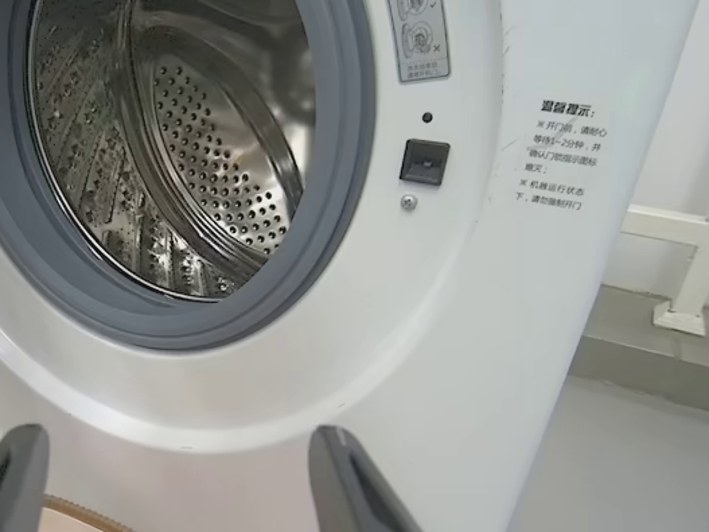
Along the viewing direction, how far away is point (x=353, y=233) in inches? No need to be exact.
18 inches.
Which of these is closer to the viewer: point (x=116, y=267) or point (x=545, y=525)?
Point (x=116, y=267).
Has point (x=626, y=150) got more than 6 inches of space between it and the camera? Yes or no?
Yes.
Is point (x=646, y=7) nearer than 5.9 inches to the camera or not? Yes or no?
No.
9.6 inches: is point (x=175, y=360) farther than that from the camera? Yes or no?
Yes.
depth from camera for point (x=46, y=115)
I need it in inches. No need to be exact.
24 inches.
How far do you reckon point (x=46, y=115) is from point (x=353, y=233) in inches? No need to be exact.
14 inches.
